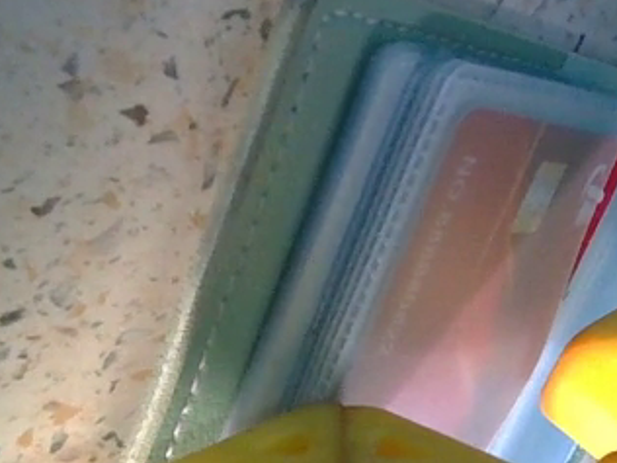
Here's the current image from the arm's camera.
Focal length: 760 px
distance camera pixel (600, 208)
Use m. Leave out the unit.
0.134
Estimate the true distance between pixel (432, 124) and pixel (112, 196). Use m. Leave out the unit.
0.036
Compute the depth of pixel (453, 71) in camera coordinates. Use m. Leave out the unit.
0.082
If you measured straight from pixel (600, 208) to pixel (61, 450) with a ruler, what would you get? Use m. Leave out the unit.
0.097
